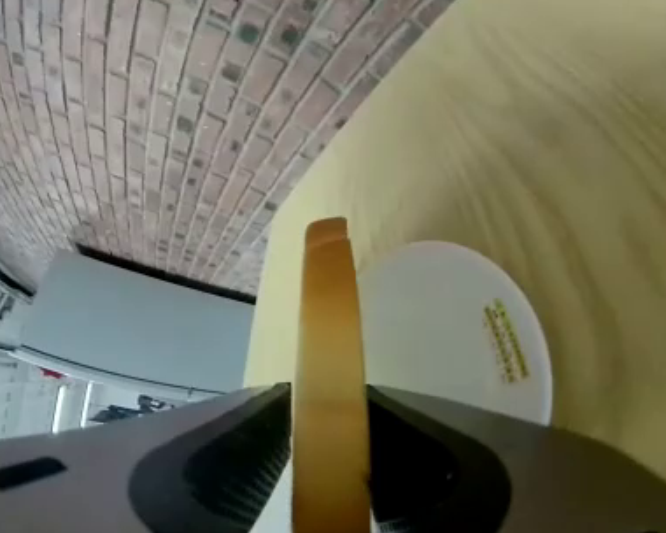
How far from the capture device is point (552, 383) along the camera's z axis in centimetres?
8.6

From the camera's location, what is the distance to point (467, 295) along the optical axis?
120 millimetres

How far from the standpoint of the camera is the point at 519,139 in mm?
124

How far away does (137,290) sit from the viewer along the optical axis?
3.817ft

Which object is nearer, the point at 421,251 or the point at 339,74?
the point at 421,251

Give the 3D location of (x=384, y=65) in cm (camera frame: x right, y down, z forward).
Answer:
(10.2, -37.9, 42.8)

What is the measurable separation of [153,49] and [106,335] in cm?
122.1

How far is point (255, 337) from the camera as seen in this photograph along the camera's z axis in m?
0.400

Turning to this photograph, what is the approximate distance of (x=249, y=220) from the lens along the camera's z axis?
88.4cm

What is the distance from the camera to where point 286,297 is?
0.339 metres

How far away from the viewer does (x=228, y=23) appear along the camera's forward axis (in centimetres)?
34.6

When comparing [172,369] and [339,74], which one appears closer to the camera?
[339,74]

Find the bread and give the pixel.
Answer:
(328, 384)

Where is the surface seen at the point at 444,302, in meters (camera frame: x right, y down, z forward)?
(0.058, 0.019, 0.132)

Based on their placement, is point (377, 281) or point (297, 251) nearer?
point (377, 281)

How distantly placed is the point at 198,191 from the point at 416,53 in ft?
2.363

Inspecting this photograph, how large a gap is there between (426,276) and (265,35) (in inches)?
19.90

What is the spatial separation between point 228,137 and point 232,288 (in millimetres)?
1068
